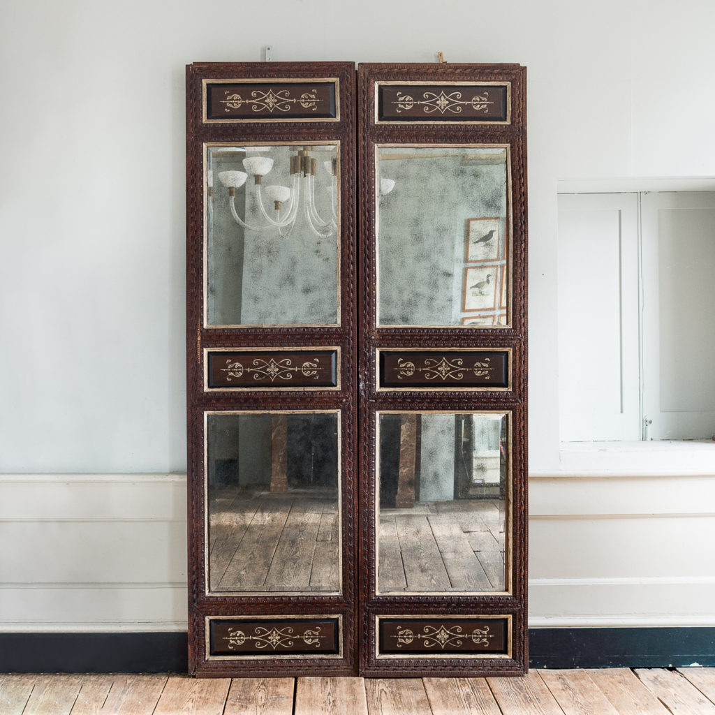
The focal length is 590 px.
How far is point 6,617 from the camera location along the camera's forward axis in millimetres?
2215

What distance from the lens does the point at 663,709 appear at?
1.98m

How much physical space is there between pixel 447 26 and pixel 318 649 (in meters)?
2.35

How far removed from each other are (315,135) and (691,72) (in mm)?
1431

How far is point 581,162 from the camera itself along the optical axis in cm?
222

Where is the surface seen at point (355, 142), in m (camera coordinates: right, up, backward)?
(-0.01, 0.77, -2.13)

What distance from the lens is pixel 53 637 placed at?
2209mm

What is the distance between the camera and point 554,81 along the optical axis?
2.22 m

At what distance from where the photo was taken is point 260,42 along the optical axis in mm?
2207

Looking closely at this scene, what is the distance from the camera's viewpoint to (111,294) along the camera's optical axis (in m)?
2.22

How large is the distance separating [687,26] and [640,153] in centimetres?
50

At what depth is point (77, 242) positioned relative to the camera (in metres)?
2.21

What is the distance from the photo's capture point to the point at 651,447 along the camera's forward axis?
239cm

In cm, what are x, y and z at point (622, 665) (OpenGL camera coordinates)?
(100, -116, -223)

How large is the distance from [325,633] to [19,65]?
2.37 metres

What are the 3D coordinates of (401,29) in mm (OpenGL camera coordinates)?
(165, 1222, -2211)

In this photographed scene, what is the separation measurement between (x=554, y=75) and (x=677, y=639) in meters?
2.17

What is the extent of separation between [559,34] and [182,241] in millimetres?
1610

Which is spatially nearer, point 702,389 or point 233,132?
point 233,132
